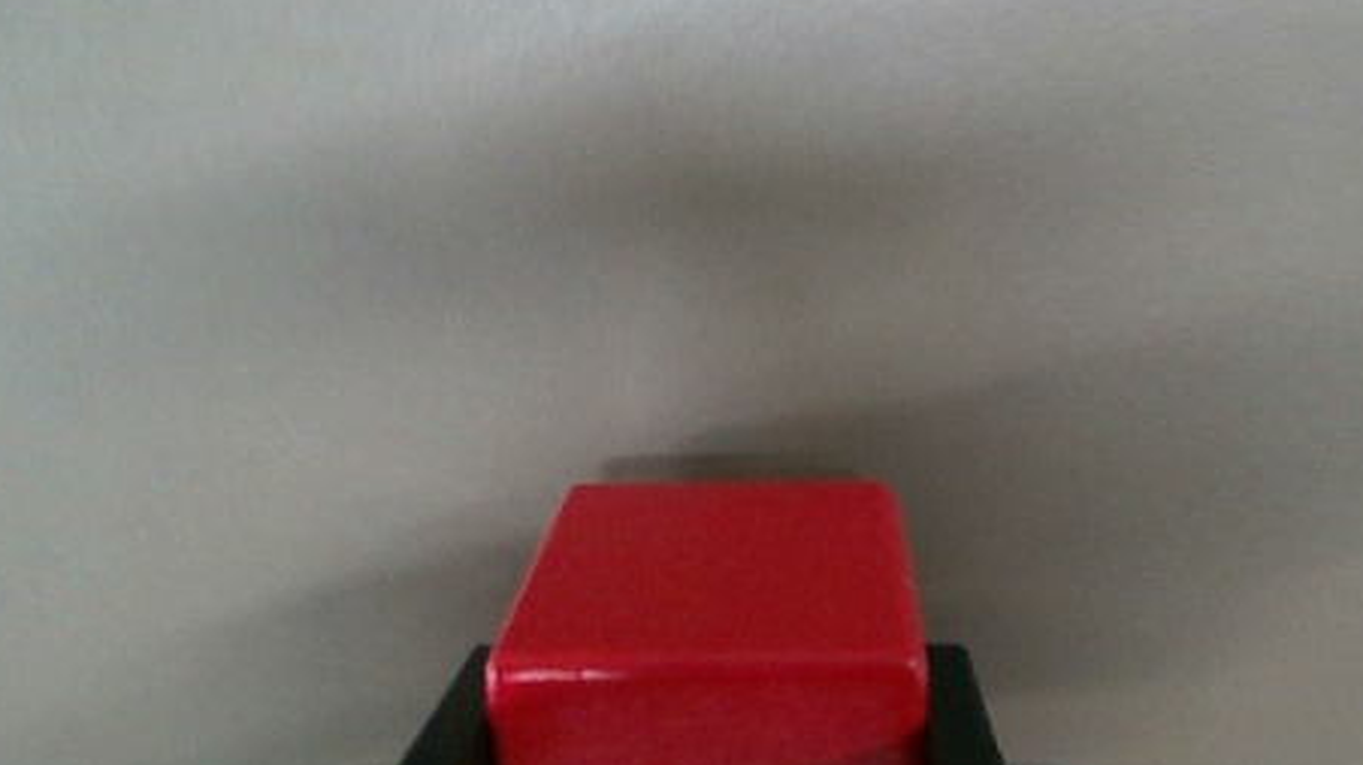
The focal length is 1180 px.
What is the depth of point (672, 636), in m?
0.135
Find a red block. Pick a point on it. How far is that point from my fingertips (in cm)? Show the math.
Where the fingertips would meet: at (715, 707), depth: about 16.4 cm
Red block: at (708, 660), depth: about 13.1 cm
Ahead = object depth - fingertip depth = 13.1 - 16.4 = -3.3 cm
Right of the fingertips: about 0.1 cm
Down from the fingertips: about -1.8 cm
Straight-line distance = sqrt(ahead^2 + right^2 + down^2) = sqrt((-3.3)^2 + 0.1^2 + (-1.8)^2) = 3.8 cm
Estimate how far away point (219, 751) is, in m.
0.194
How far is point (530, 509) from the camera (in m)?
0.188
